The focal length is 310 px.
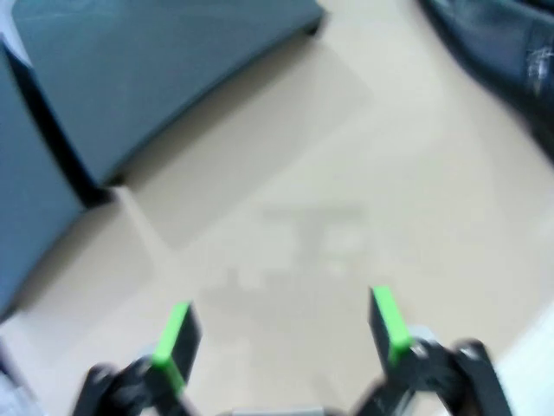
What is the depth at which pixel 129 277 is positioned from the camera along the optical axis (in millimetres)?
262

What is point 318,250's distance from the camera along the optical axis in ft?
0.81

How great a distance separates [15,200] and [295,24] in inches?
10.58

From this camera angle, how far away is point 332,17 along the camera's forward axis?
0.26m

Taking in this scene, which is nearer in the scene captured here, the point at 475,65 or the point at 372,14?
the point at 475,65

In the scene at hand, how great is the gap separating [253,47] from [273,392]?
0.28 m

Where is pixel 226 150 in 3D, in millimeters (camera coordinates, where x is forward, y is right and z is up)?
(261, -46, 54)

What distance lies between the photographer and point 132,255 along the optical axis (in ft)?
0.86

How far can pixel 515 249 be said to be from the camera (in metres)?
0.23

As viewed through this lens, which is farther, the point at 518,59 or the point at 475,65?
the point at 475,65

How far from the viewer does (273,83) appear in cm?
26.2

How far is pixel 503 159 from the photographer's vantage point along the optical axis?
9.29 inches

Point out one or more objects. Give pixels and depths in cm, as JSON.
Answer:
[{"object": "stand", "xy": [156, 70], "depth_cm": 19.8}]

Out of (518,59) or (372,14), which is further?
(372,14)

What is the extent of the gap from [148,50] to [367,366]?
1.000ft

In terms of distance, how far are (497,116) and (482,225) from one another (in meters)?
0.11

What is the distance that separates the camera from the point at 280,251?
0.25 meters

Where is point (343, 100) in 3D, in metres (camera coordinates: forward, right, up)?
(0.254, 0.053, 0.096)
